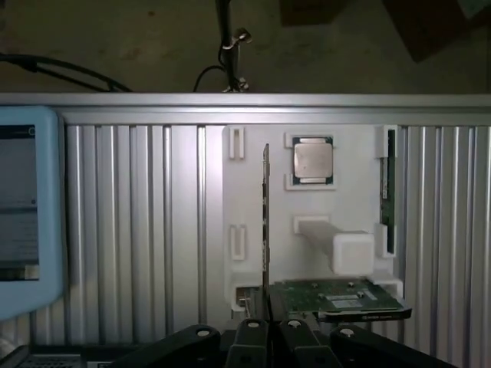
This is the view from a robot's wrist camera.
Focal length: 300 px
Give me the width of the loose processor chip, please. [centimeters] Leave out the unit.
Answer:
4.3
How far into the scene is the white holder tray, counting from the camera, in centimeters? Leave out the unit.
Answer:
33.8
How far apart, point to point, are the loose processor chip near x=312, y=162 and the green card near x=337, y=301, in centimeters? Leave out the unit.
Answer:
14.1
